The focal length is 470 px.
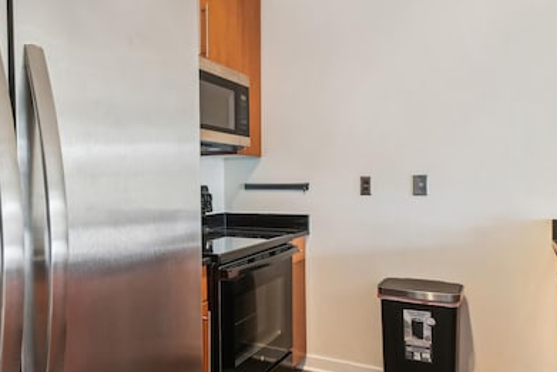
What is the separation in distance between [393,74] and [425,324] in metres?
1.32

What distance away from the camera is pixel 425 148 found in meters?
2.54

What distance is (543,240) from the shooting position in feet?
7.58

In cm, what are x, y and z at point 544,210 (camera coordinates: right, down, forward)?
(128, 12, 230)

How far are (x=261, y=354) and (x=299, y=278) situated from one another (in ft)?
2.29

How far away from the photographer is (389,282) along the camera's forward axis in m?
2.41

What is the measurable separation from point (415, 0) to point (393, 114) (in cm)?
59

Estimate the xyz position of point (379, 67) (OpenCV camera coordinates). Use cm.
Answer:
(55, -64, 265)

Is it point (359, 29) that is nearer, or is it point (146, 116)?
point (146, 116)

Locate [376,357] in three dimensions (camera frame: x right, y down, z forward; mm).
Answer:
(561, 981, 2631)

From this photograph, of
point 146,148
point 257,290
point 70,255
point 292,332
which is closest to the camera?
point 70,255

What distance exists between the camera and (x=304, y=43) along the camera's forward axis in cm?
283

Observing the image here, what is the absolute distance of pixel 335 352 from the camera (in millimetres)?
2743

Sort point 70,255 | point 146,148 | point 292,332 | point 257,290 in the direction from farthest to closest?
point 292,332 → point 257,290 → point 146,148 → point 70,255

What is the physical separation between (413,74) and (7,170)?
227 centimetres

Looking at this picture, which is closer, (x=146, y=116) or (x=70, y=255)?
(x=70, y=255)

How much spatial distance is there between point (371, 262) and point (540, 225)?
0.85 metres

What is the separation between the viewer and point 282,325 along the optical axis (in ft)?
7.84

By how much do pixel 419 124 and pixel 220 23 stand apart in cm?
117

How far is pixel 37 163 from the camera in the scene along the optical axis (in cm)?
75

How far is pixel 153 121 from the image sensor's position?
41.6 inches

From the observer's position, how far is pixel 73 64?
0.85 metres

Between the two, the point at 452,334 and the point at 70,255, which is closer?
the point at 70,255
